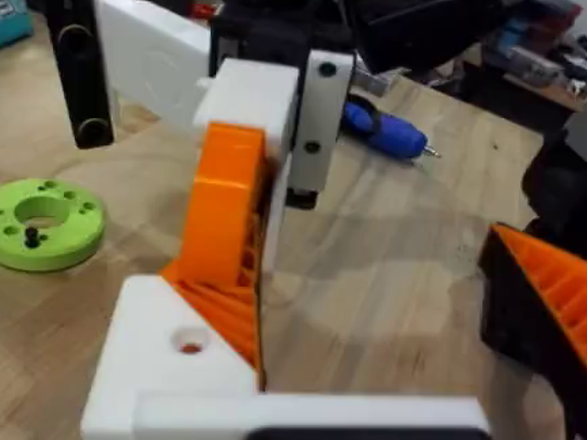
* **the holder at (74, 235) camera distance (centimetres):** 34.3
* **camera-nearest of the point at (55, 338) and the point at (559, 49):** point at (55, 338)
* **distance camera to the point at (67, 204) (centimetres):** 36.5
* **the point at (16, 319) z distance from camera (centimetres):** 30.0
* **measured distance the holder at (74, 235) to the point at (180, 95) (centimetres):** 14.8
